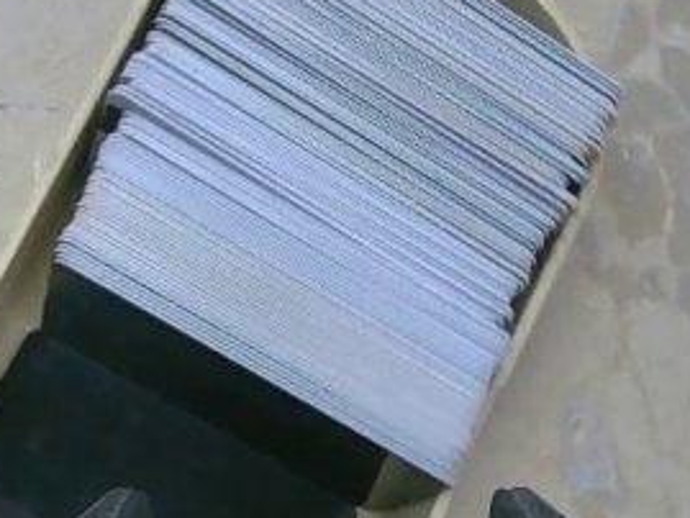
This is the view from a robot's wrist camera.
(1) camera to the spot at x=462, y=255 distance pls
(Unit: centimetres) Leave out the unit.
Solution: 21.5
(2) Is it the spot at x=650, y=473 or the spot at x=327, y=424 that's farther from the camera?
Solution: spot at x=650, y=473
(3) distance from camera to the cards at x=339, y=147 (centimetres)? Leave out the unit.
Solution: 21.3
(4) how far apart the cards at x=339, y=147 and the spot at x=360, y=326
(Unit: centimetres) Leave out the unit.
Solution: 3.4
